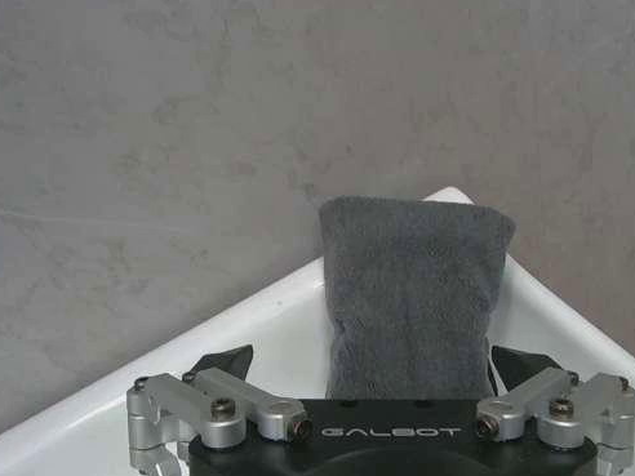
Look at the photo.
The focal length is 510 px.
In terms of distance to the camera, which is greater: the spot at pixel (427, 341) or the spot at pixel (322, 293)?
The spot at pixel (322, 293).
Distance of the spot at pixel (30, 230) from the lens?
9.1 in.
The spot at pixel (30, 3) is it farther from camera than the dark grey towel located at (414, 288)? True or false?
False.
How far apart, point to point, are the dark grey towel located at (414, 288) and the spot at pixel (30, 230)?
6.9 in.
